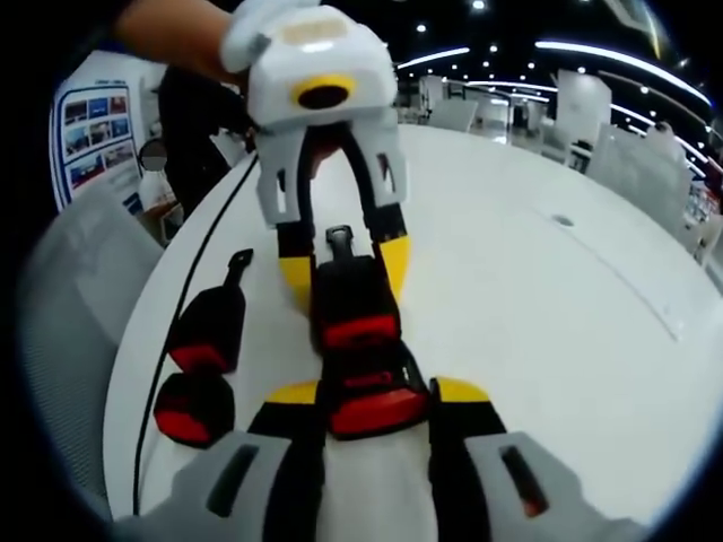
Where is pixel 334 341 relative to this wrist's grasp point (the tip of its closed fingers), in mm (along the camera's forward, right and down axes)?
(2, -23, -26)

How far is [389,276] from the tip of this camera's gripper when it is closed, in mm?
72

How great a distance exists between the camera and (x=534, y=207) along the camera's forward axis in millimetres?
303

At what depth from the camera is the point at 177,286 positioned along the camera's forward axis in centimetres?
21.4

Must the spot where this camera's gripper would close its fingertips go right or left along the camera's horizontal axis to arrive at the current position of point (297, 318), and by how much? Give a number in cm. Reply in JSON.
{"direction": "left", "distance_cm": 5.7}

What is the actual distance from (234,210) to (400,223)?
34.8 cm

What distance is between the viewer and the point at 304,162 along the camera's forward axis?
13.6 centimetres

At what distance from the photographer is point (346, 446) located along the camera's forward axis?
10.1 cm

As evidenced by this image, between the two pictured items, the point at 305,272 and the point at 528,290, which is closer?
the point at 305,272

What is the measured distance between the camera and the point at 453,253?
220 mm

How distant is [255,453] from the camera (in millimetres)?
51

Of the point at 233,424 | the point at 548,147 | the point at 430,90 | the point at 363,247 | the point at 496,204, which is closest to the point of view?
the point at 233,424

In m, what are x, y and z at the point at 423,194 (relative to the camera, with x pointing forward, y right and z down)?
(0.339, 0.082, -0.124)

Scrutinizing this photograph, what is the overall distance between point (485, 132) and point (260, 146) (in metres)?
5.590

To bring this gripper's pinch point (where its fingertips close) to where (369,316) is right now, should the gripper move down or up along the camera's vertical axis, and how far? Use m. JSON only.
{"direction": "up", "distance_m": 0.040}

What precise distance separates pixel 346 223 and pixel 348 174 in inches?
8.63

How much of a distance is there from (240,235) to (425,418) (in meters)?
0.303

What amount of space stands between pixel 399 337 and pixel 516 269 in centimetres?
14.4

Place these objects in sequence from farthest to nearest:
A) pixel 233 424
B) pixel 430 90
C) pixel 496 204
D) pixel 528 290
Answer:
pixel 430 90 → pixel 496 204 → pixel 528 290 → pixel 233 424

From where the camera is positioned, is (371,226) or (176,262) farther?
(176,262)

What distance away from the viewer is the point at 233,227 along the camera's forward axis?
0.311m

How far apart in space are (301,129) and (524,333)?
20.2 cm

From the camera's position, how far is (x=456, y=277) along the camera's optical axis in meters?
0.194

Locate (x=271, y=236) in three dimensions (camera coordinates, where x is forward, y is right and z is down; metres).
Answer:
(0.273, -0.119, -0.050)

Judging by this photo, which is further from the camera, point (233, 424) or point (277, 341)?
point (277, 341)

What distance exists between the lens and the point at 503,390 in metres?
0.115

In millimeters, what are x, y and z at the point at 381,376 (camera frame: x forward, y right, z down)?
(104, 6, 46)
